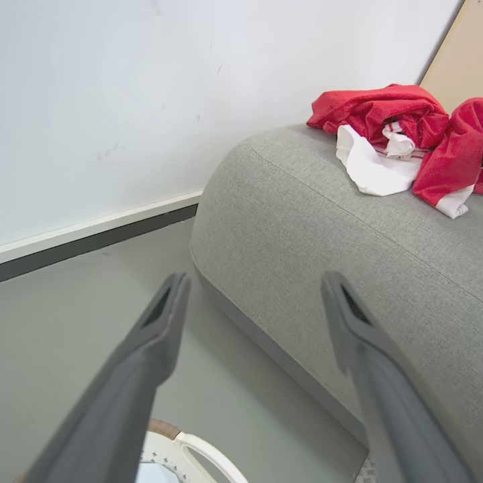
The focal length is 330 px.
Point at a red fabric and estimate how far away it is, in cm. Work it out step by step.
Pixel: (361, 109)
Edge pixels: (311, 116), (449, 116)
Span in the image = 449 - 311 = 138 px
True span ≈ 17.8 cm
Distance = focal length · true span / span in the image = 330 · 17.8 / 138 = 42.6 cm
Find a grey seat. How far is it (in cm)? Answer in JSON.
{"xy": [480, 286], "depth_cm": 33.2}
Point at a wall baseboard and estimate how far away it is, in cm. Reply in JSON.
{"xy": [72, 240], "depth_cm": 61.2}
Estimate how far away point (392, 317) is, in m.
0.357
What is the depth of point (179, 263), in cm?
70.8
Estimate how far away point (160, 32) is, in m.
0.497
